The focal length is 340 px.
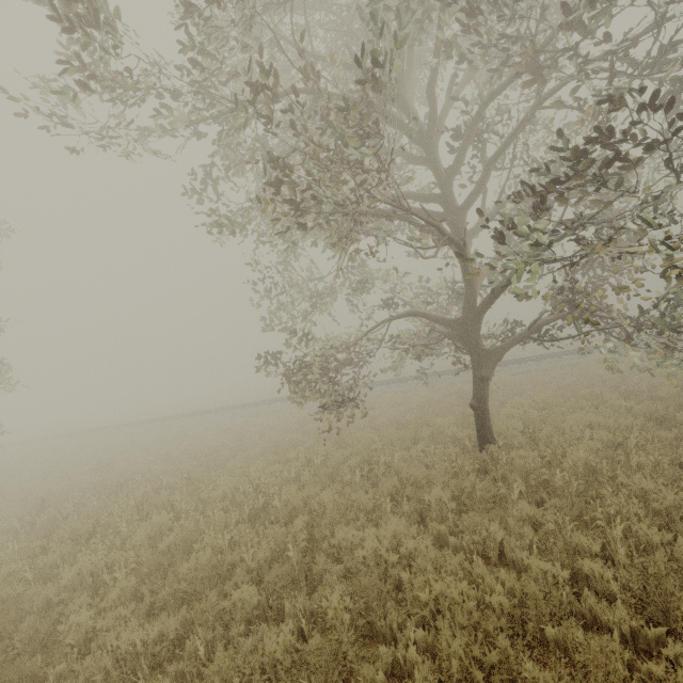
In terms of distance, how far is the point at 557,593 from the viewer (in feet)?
13.5

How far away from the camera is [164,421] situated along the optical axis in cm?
2641

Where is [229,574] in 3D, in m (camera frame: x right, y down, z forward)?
(-1.91, 3.99, 5.84)

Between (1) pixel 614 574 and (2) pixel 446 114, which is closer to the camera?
(1) pixel 614 574

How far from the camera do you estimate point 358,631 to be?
4168 mm

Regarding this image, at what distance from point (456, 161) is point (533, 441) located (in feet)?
23.7

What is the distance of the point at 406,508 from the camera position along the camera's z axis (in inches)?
259

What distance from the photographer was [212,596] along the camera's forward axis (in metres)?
4.98

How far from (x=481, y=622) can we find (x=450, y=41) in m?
9.53

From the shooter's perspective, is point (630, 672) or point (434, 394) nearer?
point (630, 672)

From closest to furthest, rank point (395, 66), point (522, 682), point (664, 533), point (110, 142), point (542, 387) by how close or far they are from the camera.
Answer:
point (522, 682), point (395, 66), point (664, 533), point (110, 142), point (542, 387)

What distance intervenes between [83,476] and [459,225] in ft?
54.3

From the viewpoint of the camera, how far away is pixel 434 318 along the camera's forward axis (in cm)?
945

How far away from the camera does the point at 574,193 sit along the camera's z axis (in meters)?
9.09

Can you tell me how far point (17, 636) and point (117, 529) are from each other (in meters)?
2.76

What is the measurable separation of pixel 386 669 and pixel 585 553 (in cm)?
324

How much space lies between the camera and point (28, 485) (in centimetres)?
1401

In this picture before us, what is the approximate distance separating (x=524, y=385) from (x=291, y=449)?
1065 cm

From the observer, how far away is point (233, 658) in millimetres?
3699

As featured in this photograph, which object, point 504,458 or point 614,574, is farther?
point 504,458

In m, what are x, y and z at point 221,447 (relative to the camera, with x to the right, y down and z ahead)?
(-5.03, 4.45, 14.30)

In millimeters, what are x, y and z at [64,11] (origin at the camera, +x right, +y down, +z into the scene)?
(-4210, -5021, 5191)

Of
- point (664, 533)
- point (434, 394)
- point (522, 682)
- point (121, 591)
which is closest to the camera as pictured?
point (522, 682)
